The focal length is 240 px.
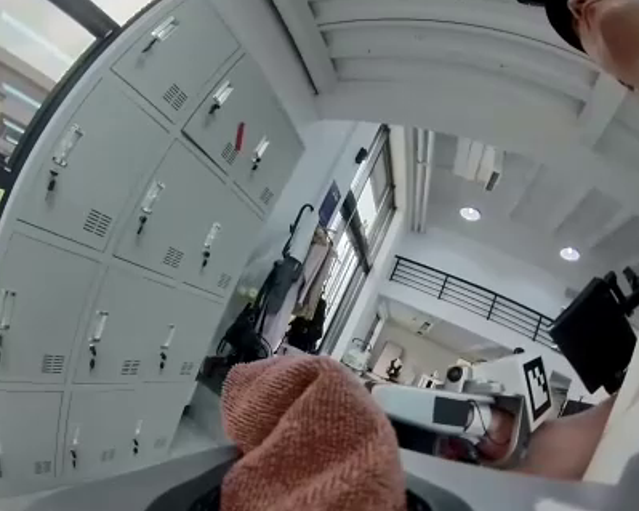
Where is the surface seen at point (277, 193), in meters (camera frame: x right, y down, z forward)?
(-0.207, -0.324, 1.245)

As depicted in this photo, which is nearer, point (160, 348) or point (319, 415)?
point (319, 415)

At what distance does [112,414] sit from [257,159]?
1.24 meters

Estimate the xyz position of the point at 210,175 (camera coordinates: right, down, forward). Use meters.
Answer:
(-0.393, -0.312, 0.856)

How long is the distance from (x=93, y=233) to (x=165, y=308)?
1.309ft

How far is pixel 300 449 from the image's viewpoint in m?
0.05

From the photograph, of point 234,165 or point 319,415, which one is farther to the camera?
point 234,165

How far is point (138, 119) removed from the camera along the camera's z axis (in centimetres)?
56.5

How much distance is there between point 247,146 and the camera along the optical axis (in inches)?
38.22

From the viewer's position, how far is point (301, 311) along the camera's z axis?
1.91 meters

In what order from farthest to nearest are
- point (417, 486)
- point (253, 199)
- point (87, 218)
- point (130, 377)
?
point (253, 199) > point (130, 377) > point (87, 218) > point (417, 486)

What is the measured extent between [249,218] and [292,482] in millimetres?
1137

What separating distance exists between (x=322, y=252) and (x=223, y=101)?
4.451 ft

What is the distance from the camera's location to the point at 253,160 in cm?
102.9

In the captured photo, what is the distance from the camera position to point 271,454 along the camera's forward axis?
51 millimetres

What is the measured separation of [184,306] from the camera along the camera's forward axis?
890mm

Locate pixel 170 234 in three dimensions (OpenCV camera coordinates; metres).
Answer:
(-0.513, -0.093, 0.766)

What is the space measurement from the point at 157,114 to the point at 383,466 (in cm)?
89.2

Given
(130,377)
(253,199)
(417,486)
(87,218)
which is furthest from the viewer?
(253,199)

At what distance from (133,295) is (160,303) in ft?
0.40

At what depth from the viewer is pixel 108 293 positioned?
591 millimetres

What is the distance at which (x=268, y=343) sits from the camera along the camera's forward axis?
159.6 cm

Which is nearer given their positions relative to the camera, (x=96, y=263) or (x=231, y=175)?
(x=96, y=263)
